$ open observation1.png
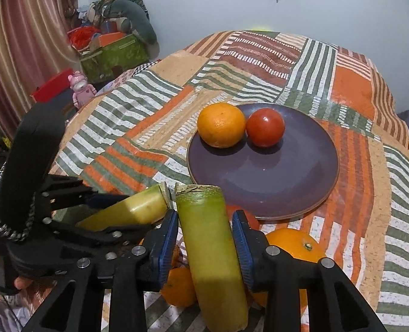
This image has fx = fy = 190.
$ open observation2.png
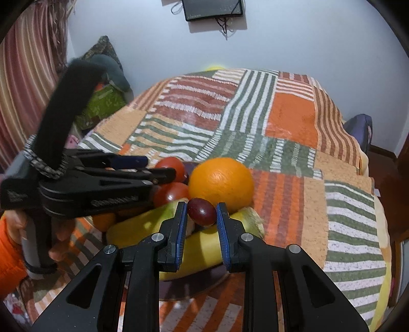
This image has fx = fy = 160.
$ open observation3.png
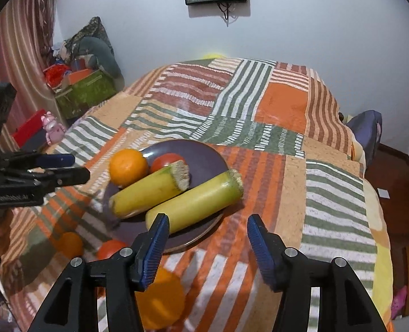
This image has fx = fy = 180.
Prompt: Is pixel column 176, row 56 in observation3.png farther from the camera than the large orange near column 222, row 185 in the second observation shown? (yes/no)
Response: Yes

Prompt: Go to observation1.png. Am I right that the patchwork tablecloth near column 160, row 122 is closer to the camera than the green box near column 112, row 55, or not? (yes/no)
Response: Yes

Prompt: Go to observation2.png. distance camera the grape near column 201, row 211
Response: 11.7 centimeters

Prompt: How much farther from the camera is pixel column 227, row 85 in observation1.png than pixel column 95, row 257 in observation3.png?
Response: 20.0 centimeters

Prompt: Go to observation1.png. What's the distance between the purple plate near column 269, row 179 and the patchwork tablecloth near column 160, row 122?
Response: 21.1 centimeters

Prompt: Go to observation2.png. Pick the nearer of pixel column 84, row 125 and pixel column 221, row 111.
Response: Pixel column 221, row 111

